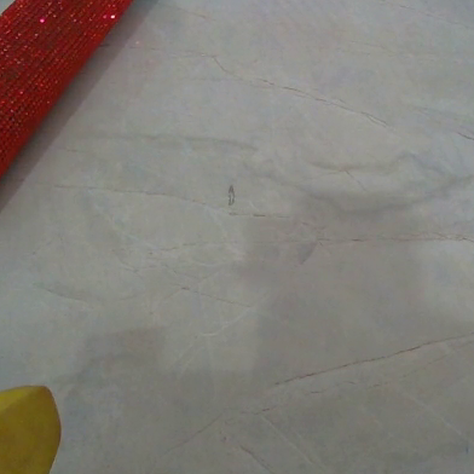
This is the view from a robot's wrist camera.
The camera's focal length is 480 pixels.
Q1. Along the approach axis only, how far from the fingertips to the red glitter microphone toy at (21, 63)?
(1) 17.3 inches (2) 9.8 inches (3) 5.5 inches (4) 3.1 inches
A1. 3

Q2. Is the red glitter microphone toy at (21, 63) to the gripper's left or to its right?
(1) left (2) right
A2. 1

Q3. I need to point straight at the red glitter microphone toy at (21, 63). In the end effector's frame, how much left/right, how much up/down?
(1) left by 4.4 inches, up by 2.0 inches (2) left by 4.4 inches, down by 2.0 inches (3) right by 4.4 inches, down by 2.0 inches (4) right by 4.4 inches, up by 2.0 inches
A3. 1

